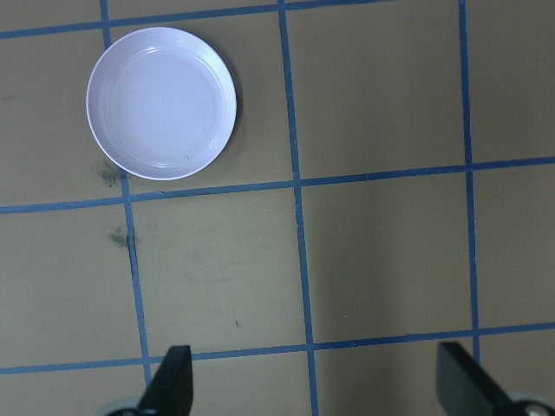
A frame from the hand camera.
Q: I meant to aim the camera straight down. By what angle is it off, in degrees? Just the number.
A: 5
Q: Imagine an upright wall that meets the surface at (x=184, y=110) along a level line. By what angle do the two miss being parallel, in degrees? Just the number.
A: 90
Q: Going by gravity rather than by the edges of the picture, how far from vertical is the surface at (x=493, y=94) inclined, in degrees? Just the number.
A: 90
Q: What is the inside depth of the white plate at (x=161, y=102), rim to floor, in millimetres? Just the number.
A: 21
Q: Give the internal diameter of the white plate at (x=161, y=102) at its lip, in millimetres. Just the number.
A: 182
